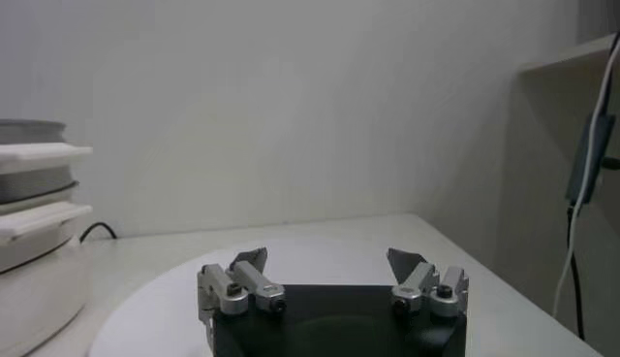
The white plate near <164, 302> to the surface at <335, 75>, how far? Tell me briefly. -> Around 48.3cm, point to point.
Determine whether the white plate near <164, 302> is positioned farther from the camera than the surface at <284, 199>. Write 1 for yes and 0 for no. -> 0
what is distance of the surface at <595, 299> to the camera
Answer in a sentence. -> The surface at <595, 299> sits about 68.8cm away.
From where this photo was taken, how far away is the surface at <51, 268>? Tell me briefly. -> Around 32.0cm.
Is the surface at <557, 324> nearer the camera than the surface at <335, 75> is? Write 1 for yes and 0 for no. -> 1
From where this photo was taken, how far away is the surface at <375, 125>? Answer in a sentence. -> The camera is 64.1cm from the surface at <375, 125>.
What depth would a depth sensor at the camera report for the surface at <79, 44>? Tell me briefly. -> Around 60.1cm.
